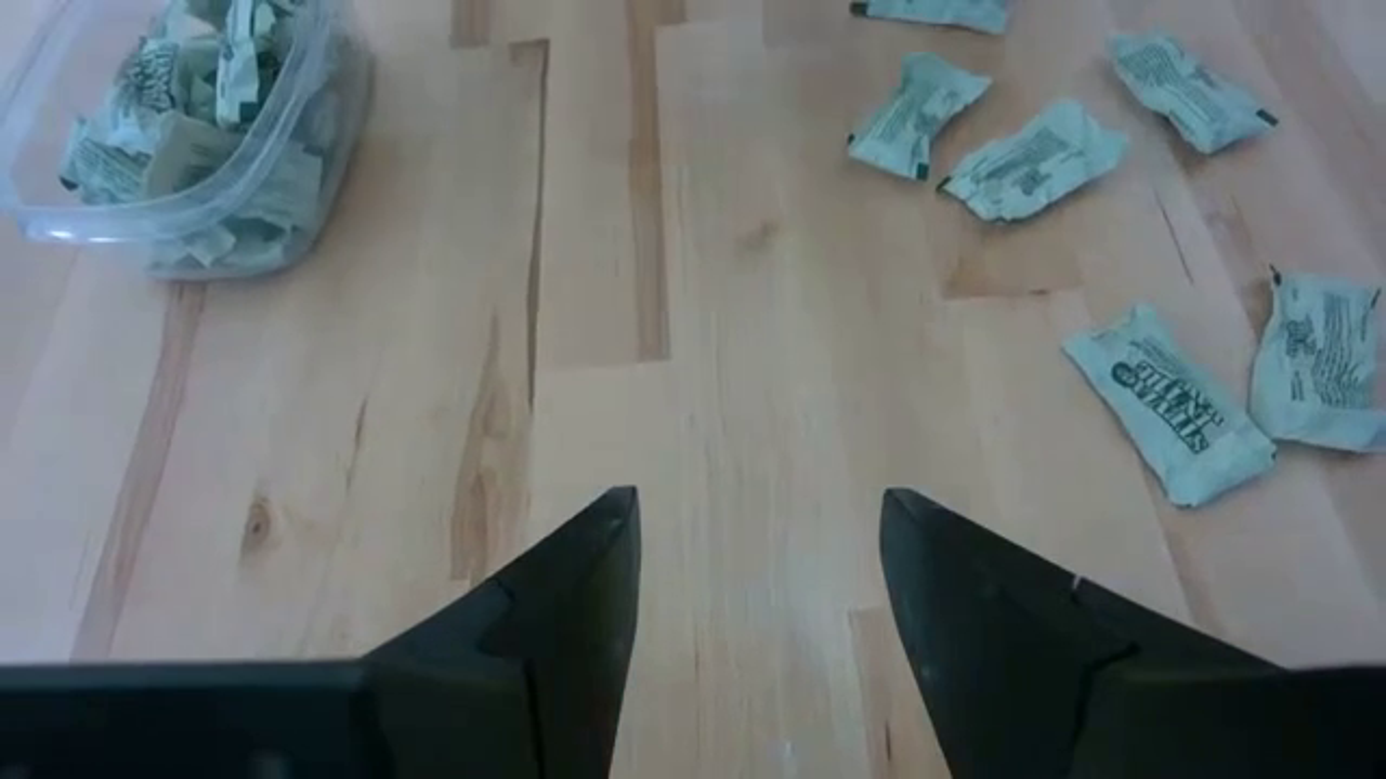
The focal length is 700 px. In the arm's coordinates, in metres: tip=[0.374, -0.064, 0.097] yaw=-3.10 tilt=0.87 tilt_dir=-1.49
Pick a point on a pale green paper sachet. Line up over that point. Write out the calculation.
Pale green paper sachet: pixel (1031, 165)
Spot straight below the gripper: (757, 631)
Error right in the picture ~ 0.099 m
Error up in the picture ~ 0.147 m
Picture right, in the arm's axes = (cos(yaw), sin(yaw)) = (cos(-3.10), sin(-3.10)) = (-0.999, -0.042)
Picture up, in the arm's axes = (-sin(yaw), cos(yaw)) = (0.042, -0.999)
Move = error right * picture right + error up * picture up = 0.099 * (-0.999, -0.042) + 0.147 * (0.042, -0.999) = (-0.093, -0.151) m
Target = tip + move = (0.374, -0.064) + (-0.093, -0.151) = (0.281, -0.215) m
Length of the move = sqrt((-0.093)**2 + (-0.151)**2) = 0.177 m
Lined up already (within 0.02 m)? 0.177 >= 0.02, so no
